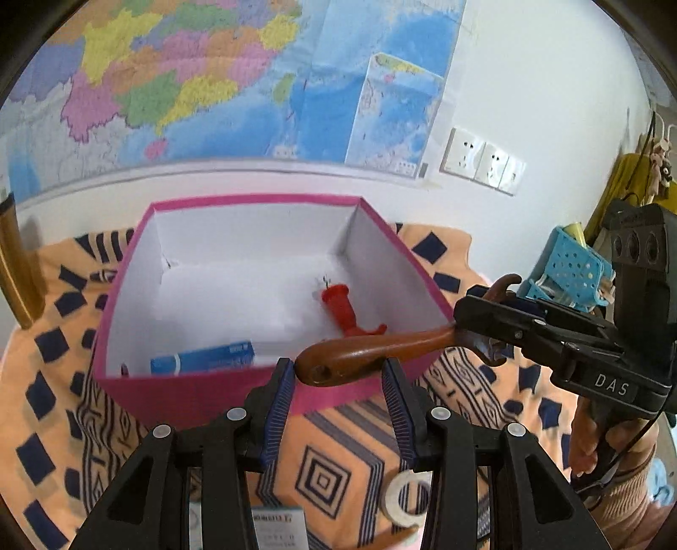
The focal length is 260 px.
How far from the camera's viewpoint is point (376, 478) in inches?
7.66

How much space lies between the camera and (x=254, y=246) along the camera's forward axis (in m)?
0.353

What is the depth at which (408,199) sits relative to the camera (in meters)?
0.424

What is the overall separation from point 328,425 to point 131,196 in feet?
1.309

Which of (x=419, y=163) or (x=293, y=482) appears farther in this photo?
(x=419, y=163)

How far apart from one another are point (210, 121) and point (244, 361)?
298 mm

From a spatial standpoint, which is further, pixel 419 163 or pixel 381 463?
pixel 419 163

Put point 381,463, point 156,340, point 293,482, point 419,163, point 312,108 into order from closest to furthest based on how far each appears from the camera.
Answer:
point 293,482, point 381,463, point 156,340, point 312,108, point 419,163

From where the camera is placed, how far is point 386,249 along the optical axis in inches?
12.34

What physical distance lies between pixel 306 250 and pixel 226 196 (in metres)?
0.149

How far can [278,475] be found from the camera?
0.594ft

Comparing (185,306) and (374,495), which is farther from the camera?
(185,306)

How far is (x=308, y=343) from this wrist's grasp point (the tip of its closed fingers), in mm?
166

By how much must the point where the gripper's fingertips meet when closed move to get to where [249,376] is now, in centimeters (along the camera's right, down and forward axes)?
(-5.5, 1.3, 1.6)

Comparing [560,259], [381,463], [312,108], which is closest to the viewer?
[381,463]

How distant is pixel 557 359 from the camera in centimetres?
8.2

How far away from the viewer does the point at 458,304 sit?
0.433ft

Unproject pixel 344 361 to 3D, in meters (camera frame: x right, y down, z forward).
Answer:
(0.002, 0.029, 0.117)

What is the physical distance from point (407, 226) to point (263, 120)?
29.5 centimetres

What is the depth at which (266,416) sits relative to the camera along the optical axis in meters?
0.075

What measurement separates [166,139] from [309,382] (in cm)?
35.0

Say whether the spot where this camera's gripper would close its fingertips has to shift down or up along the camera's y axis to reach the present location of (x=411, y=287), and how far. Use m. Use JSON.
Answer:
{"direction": "up", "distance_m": 0.046}

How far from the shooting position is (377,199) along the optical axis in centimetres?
41.0

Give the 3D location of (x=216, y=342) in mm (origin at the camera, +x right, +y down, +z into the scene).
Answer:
(-135, 49, 263)

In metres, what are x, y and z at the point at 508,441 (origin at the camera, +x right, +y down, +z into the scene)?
(0.051, 0.043, 0.058)

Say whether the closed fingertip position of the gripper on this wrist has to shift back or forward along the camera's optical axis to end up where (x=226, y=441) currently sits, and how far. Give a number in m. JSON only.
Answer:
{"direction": "back", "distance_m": 0.069}

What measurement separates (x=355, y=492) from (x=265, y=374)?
0.140m
